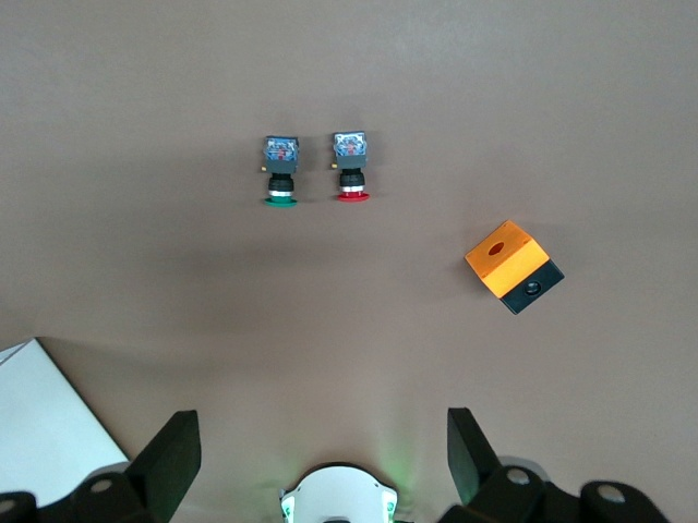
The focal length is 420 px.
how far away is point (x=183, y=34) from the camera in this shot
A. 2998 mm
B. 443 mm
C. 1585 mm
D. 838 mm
B. 443 mm
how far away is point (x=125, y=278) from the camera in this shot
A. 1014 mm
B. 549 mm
B. 549 mm
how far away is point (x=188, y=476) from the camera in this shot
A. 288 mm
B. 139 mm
B. 139 mm
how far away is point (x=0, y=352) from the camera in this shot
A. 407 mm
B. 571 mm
B. 571 mm
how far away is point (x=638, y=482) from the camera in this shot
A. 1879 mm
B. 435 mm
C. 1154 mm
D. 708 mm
D. 708 mm
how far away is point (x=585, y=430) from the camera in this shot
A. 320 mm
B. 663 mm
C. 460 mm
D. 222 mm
B. 663 mm
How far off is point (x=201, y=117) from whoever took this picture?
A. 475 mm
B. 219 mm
A. 475 mm
